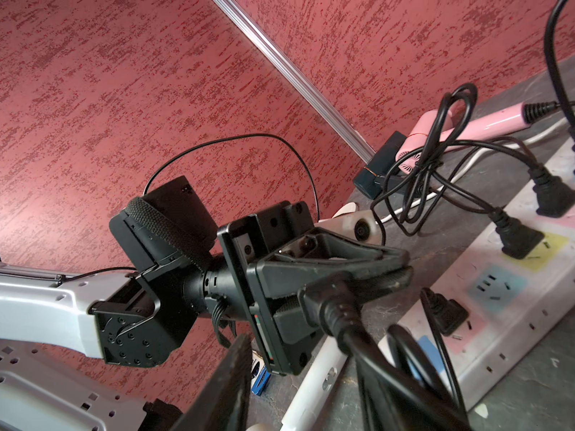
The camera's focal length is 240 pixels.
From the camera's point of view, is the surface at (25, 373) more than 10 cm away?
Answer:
Yep.
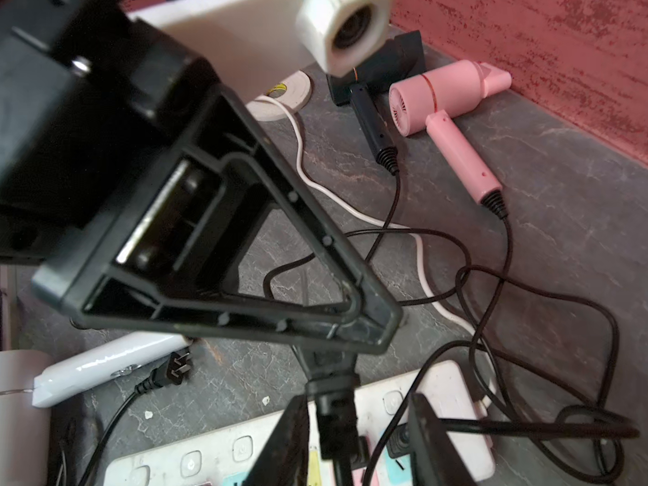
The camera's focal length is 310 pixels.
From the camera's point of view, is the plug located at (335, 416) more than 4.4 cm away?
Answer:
Yep.
